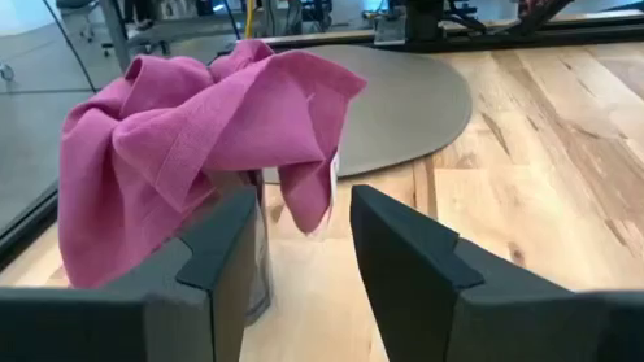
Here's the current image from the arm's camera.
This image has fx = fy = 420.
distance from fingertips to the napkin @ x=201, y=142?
0.080 m
